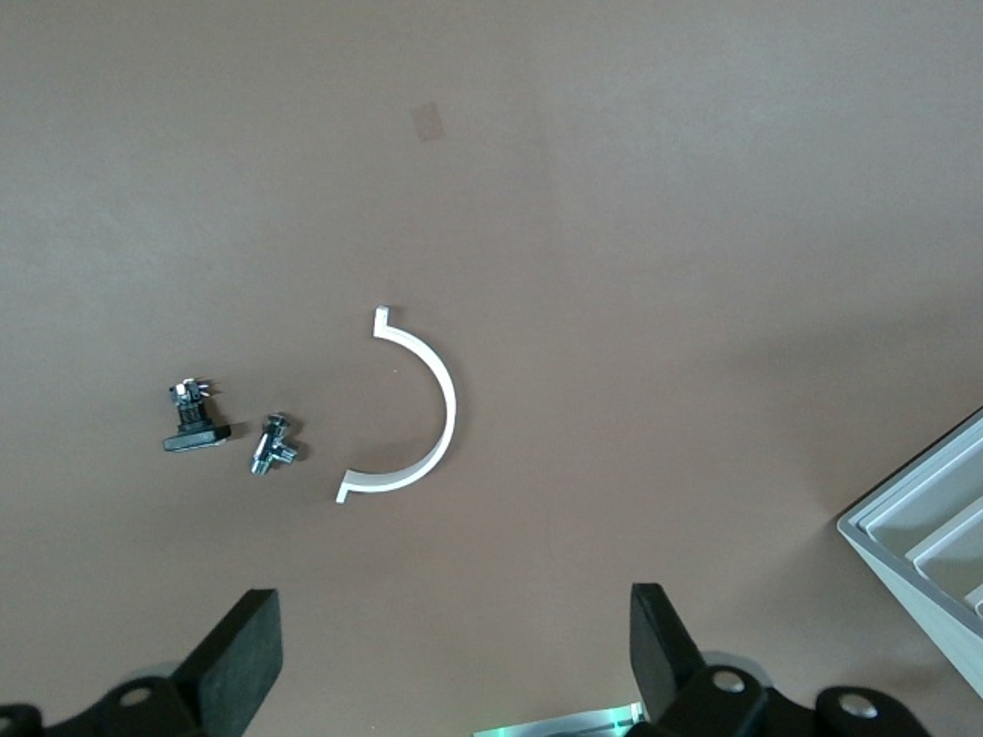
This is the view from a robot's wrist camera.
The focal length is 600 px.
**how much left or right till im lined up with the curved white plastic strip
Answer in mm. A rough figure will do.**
126 mm to the left

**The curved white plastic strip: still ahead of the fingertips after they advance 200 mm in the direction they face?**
yes

